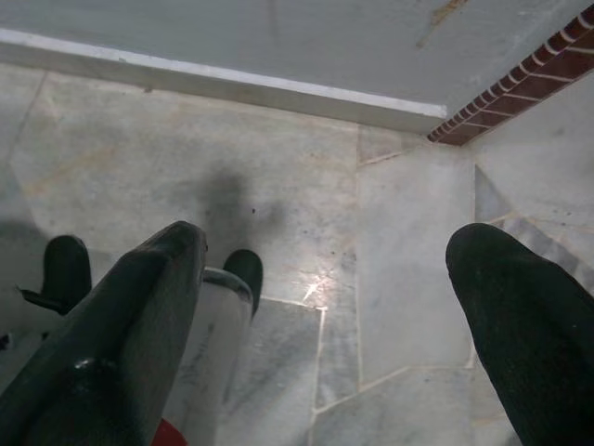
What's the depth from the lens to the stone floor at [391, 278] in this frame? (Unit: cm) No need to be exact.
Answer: About 64 cm.
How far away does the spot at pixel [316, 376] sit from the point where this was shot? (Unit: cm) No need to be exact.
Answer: About 63 cm.
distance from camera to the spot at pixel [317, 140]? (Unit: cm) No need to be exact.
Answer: About 66 cm.
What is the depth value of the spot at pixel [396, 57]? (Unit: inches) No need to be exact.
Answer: About 18 in.
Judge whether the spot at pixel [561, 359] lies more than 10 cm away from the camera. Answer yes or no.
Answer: No.
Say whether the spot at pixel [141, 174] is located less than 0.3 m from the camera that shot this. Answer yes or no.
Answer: No.
